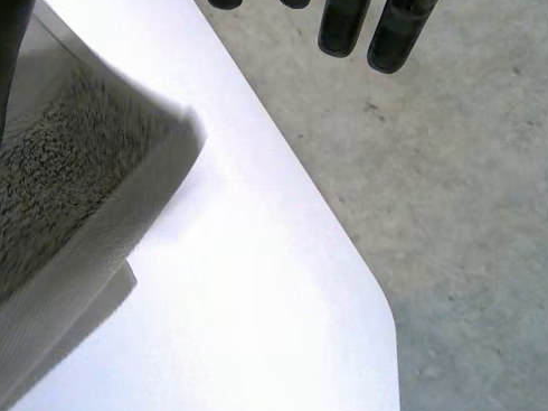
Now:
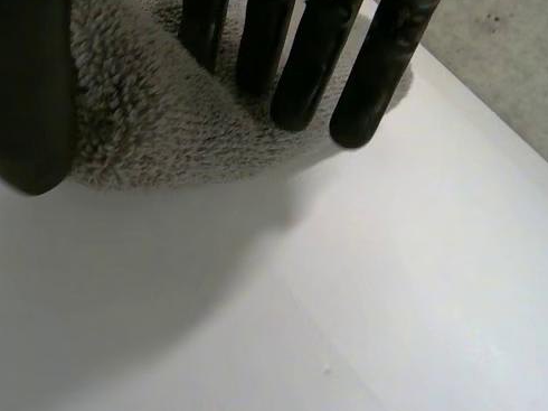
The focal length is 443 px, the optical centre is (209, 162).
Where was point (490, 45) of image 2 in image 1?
[248, 4]
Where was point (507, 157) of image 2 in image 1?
[223, 120]
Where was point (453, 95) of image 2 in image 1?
[197, 48]
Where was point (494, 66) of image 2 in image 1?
[249, 28]
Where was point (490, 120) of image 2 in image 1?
[233, 82]
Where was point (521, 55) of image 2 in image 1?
[273, 21]
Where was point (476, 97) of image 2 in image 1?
[229, 57]
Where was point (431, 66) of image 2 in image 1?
[184, 13]
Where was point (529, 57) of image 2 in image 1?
[279, 24]
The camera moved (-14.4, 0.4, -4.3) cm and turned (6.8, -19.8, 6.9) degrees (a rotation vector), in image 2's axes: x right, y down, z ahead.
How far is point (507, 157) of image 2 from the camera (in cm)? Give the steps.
In image 1: (223, 120)
Lens distortion: small
Without the rotation = (223, 120) rotated by (-6.8, 19.8, -6.9) degrees = (381, 161)
Shift in x = 381 - 507 = -126 px
Pixels from centre = 381 - 209 = 172 px
Depth = (focal length * move right - pixels from centre * move ahead) / shift = (443 * (-14.4) - 172 * (-4.3)) / (-126) = (-6379.2 - (-739.6)) / (-126) = -5639.6 / (-126) = 44.8 cm
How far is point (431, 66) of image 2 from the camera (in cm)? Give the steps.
In image 1: (184, 13)
Lens distortion: small
Without the rotation = (184, 13) rotated by (-6.8, 19.8, -6.9) degrees = (324, 61)
Shift in x = 324 - 431 = -107 px
Pixels from centre = 324 - 209 = 115 px
Depth = (focal length * move right - pixels from centre * move ahead) / shift = (443 * (-14.4) - 115 * (-4.3)) / (-107) = (-6379.2 - (-494.5)) / (-107) = -5884.7 / (-107) = 55.0 cm
